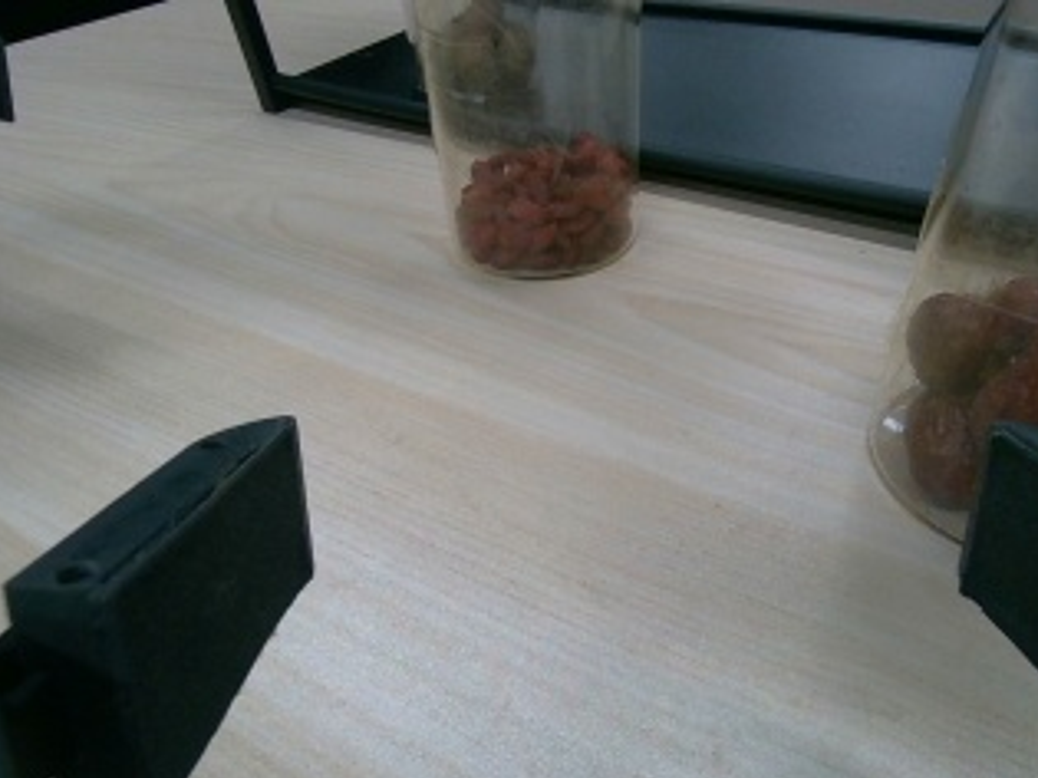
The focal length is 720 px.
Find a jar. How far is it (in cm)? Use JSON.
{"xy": [528, 64], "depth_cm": 19.5}
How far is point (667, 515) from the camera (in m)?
0.160
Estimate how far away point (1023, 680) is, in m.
0.128
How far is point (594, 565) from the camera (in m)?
0.151
